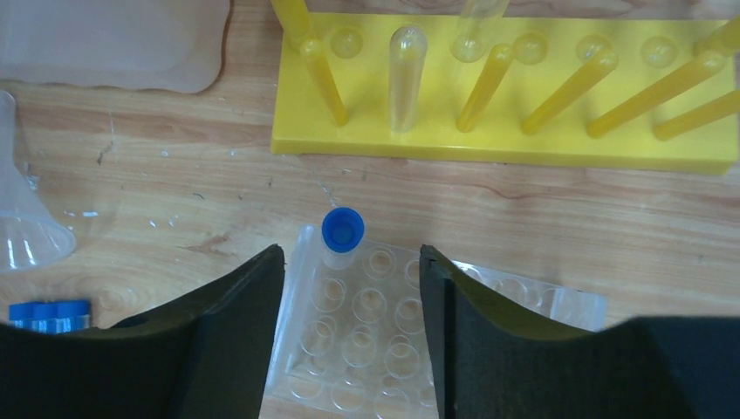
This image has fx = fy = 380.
To place the funnel at pixel <37, 242> at the yellow test-tube rack at pixel <558, 109>, the robot would have to move it horizontally to the right in the image.
Sliding the yellow test-tube rack at pixel <558, 109> over to the funnel at pixel <37, 242> would move it in the image in this vertical direction: down.
